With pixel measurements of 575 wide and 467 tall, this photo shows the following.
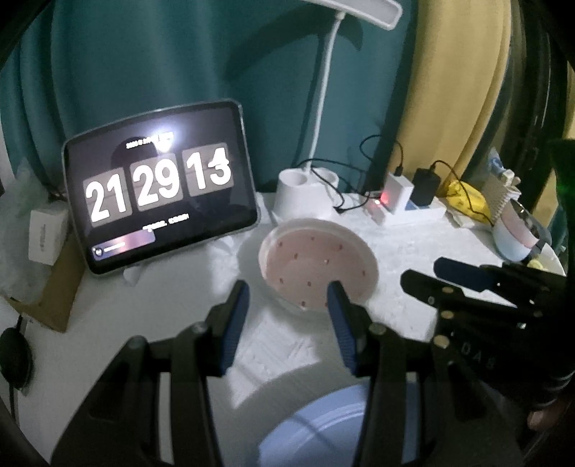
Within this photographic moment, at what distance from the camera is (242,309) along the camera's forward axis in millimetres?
105

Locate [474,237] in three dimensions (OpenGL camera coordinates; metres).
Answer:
(0.415, -0.013, -0.350)

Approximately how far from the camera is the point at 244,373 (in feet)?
0.557

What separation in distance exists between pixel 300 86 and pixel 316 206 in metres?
0.172

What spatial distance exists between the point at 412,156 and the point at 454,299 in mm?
345

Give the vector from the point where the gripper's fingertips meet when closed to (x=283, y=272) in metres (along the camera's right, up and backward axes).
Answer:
(-0.003, -0.012, -0.122)

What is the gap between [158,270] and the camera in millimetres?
239

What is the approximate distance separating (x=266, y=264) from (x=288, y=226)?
5.5 centimetres

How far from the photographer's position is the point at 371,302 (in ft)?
0.792

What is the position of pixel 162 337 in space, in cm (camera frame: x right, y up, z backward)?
(-12.5, -10.8, -18.0)

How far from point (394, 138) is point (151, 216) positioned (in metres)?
0.415

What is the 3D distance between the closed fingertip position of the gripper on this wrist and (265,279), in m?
0.060

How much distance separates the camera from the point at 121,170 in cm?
19.8

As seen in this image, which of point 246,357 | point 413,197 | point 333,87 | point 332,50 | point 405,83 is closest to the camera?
point 246,357

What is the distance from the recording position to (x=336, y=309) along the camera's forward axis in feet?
0.328

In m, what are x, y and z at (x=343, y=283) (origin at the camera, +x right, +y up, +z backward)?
(0.068, -0.060, -0.248)

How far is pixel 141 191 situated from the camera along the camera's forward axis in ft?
0.708

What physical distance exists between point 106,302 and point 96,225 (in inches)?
3.65

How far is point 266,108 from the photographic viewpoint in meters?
0.280

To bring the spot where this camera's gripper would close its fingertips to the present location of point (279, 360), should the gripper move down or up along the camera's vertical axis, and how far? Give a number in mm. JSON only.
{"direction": "down", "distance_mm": 88}

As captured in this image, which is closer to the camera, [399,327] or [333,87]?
[399,327]

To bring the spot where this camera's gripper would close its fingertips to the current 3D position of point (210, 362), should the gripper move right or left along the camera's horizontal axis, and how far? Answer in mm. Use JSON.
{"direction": "left", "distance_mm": 27}

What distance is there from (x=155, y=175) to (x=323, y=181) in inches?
8.85

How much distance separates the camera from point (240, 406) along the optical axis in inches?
5.71

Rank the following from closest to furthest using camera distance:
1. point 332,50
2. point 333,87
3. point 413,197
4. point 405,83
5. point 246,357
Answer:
point 246,357 → point 332,50 → point 333,87 → point 405,83 → point 413,197

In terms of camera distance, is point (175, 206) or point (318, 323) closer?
point (318, 323)

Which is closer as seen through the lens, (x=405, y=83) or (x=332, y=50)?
(x=332, y=50)
